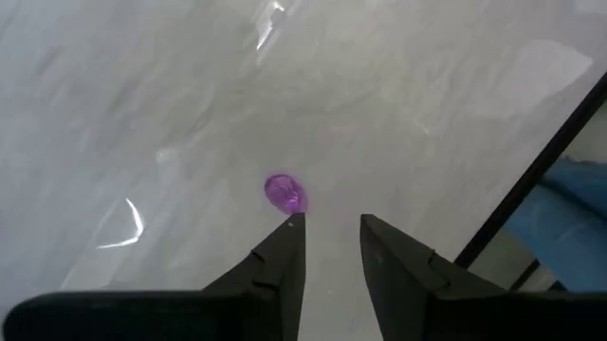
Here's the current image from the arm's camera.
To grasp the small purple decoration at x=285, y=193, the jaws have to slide left.
